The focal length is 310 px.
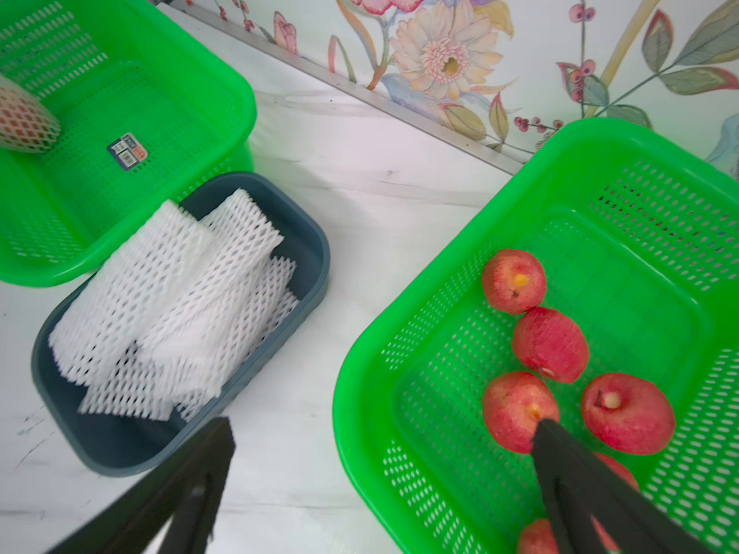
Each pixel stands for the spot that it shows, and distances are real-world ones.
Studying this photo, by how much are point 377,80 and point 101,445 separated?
49.0 cm

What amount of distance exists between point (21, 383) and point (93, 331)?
17.3 centimetres

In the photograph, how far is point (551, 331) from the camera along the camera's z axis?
0.254 metres

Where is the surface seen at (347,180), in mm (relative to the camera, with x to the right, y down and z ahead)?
(-27, -113, 388)

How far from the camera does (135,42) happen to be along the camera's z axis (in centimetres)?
43.4

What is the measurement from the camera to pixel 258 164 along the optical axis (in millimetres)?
402

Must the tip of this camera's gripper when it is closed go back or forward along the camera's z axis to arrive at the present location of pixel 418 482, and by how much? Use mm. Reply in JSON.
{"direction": "forward", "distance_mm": 148}

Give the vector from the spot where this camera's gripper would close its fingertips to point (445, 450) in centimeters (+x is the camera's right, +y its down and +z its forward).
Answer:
(6.4, 9.8, 18.6)

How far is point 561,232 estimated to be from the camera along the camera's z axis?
0.344m

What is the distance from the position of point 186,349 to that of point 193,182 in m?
0.142

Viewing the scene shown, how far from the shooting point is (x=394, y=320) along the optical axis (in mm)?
231

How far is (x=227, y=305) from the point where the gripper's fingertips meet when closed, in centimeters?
21.2

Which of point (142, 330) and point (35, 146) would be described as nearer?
point (142, 330)

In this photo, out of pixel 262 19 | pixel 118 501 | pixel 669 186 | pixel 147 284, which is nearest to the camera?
pixel 118 501

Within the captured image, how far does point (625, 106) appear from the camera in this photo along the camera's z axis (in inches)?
11.21

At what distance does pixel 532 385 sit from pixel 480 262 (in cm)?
10.7

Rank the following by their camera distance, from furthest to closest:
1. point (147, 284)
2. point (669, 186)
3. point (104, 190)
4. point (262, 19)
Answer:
point (262, 19) → point (104, 190) → point (669, 186) → point (147, 284)

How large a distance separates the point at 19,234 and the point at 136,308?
0.523 feet

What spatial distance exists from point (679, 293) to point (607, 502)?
36.8cm

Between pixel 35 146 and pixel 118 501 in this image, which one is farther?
pixel 35 146

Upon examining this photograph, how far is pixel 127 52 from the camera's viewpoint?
1.471 feet

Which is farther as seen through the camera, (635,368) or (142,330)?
(635,368)

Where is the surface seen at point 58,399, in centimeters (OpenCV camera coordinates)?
(-24.6, 9.1, 25.9)

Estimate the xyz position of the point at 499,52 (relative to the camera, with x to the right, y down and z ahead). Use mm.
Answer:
(139, -222, 317)

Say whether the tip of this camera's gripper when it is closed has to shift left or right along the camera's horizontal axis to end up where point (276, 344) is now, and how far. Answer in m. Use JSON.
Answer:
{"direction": "left", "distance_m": 0.087}

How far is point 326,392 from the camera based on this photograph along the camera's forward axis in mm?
309

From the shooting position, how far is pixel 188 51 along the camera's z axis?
342 millimetres
